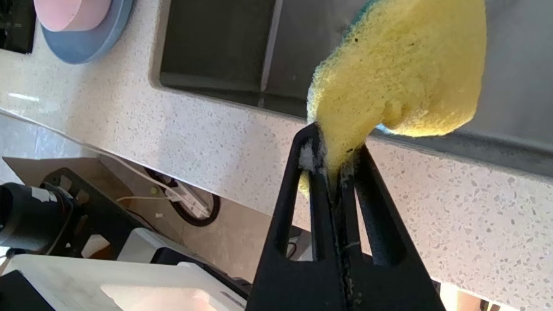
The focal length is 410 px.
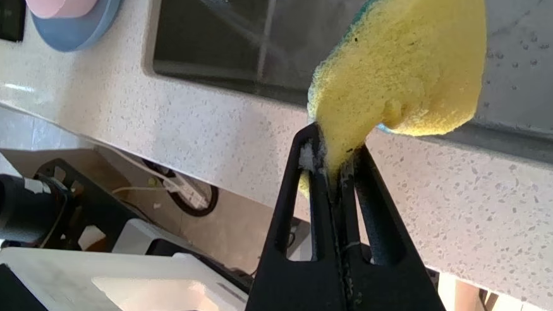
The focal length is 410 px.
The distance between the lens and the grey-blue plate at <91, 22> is 52 centimeters.
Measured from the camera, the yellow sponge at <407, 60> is 13 centimeters away.
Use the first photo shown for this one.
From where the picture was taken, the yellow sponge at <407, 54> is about 13 centimeters away.
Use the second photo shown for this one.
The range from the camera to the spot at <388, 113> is 14 centimeters.
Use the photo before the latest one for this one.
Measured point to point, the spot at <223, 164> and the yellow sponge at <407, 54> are 33 centimeters apart.
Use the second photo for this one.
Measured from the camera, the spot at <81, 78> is 57 centimeters away.
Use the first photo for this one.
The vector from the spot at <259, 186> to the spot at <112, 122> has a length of 25 centimeters.
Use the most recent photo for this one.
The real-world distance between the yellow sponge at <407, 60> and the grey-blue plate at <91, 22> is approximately 50 centimeters.
